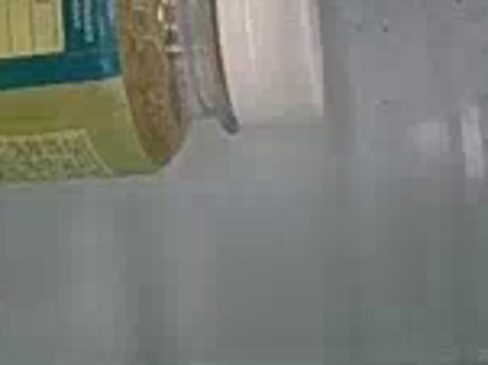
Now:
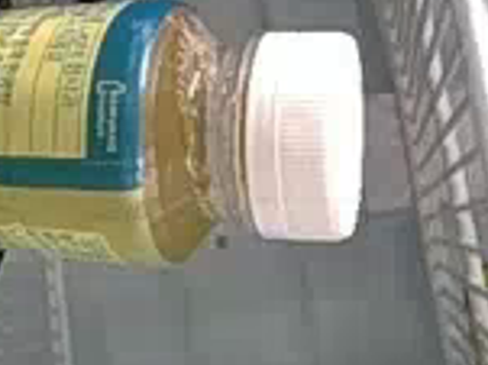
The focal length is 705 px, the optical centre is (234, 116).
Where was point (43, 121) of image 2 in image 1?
moved
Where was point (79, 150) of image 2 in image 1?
moved
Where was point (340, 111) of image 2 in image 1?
moved
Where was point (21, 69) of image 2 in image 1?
moved
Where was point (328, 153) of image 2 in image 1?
moved
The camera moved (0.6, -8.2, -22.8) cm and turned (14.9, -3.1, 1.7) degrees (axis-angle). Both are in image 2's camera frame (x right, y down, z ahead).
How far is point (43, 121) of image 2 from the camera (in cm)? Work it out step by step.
In image 1: it moved, so can't triangulate
Estimated depth: about 12.9 cm
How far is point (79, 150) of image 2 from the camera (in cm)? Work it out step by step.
In image 1: it moved, so can't triangulate
Estimated depth: about 12.6 cm
